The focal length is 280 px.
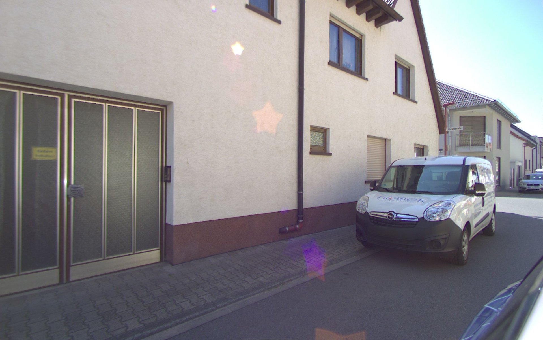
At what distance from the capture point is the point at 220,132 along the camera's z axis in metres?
4.96

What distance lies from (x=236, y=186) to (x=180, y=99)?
1742 mm

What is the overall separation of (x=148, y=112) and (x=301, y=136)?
3.16 meters

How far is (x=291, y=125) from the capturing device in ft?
20.3

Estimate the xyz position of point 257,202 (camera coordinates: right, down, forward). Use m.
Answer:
(-0.20, 0.67, 5.51)

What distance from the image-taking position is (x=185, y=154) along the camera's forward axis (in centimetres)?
451

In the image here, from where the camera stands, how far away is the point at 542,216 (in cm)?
936

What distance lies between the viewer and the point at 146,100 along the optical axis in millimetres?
4287

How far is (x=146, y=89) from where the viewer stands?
4139 millimetres

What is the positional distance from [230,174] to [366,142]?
4.81 meters

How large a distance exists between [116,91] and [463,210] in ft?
17.8

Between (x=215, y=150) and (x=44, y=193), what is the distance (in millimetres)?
2398

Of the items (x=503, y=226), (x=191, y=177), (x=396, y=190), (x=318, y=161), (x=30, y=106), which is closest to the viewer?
(x=30, y=106)

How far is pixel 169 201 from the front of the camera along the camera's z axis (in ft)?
14.7

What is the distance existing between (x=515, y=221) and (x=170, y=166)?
32.5 feet

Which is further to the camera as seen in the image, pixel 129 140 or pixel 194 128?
pixel 194 128

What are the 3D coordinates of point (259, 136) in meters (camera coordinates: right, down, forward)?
(-0.17, -0.57, 5.57)

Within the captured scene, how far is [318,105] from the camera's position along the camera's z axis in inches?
266

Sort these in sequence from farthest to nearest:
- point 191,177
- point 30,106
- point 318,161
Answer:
point 318,161, point 191,177, point 30,106

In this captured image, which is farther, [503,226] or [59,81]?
[503,226]

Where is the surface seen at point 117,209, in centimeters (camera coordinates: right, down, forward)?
(-218, 60, 408)

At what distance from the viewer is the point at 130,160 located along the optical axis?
4209 mm
